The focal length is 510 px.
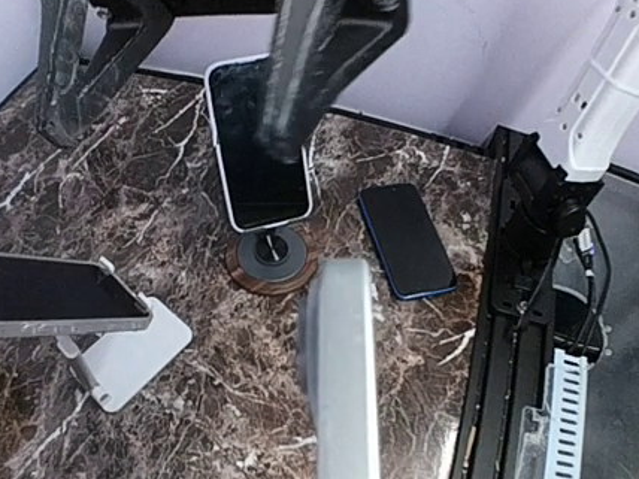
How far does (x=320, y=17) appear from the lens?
10.9 cm

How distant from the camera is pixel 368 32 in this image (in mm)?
145

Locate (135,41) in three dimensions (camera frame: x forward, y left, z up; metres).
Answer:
(0.164, 0.065, 0.070)

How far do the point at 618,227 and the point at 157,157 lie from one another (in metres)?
0.60

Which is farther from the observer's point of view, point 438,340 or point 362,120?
point 362,120

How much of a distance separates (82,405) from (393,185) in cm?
40.7

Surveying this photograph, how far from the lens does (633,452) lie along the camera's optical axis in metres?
0.41

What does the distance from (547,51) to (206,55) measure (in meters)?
0.49

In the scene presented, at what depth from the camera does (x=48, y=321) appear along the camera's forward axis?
0.874ft

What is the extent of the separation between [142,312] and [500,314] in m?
0.35

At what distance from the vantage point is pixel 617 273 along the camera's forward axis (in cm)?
54.8

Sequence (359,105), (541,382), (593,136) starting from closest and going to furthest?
(593,136), (541,382), (359,105)

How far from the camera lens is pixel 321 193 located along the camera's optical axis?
585 mm

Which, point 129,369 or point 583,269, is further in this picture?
point 583,269

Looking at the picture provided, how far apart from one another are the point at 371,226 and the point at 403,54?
0.27 meters

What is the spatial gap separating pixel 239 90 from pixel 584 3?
1.407ft

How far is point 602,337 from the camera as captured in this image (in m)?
0.49

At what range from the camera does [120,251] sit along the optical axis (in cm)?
51.6

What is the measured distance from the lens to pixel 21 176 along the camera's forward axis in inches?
22.50

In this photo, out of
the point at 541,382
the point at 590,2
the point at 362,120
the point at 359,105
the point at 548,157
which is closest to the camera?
the point at 548,157

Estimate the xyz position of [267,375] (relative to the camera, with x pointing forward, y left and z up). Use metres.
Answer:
(0.446, 0.047, -0.121)

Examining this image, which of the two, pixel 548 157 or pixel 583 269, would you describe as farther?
pixel 583 269

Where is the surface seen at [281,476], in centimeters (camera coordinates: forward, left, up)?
(39.1, 3.3, -19.5)
